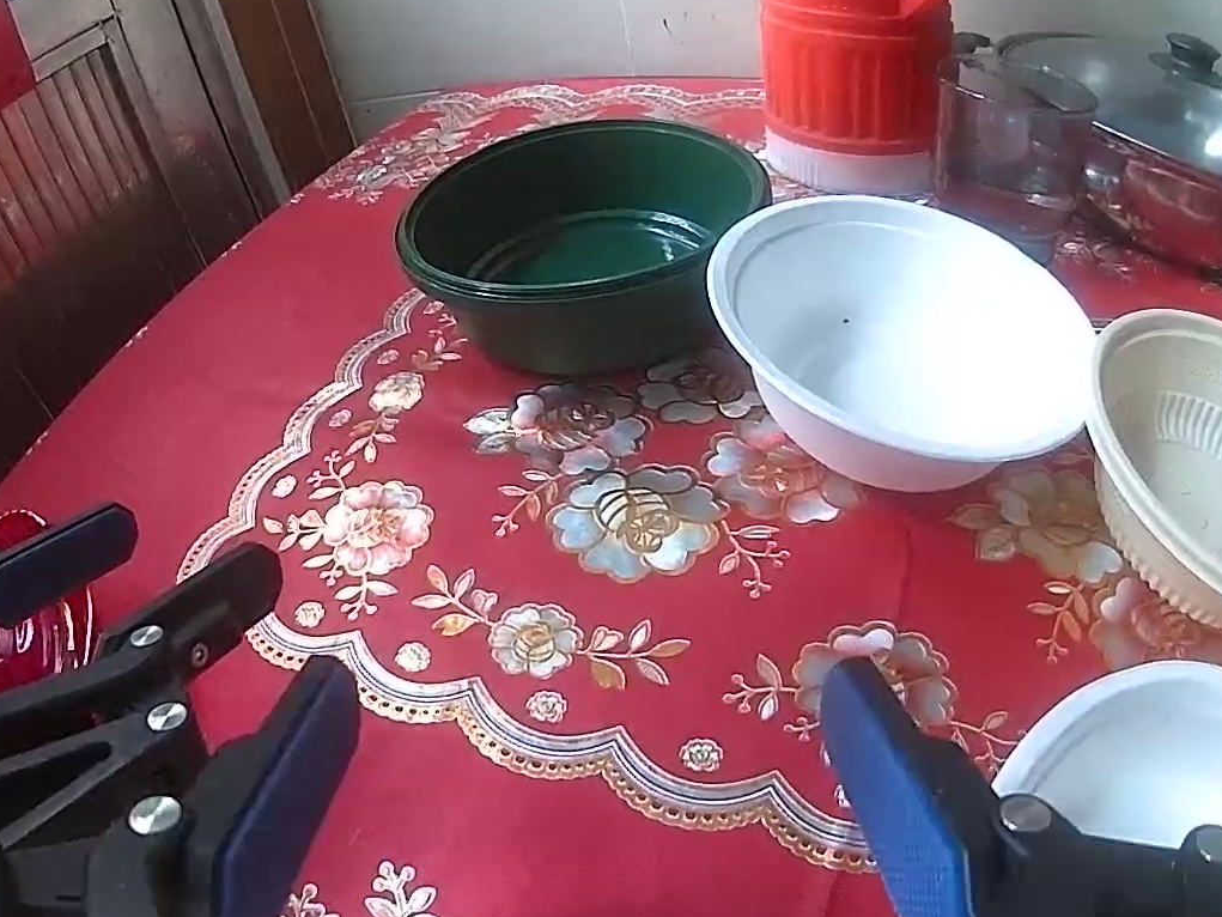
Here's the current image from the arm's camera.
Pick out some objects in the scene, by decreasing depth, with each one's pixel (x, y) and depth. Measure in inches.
1. dark green bowl: [576, 249]; 15.8 in
2. white bowl: [900, 345]; 11.7 in

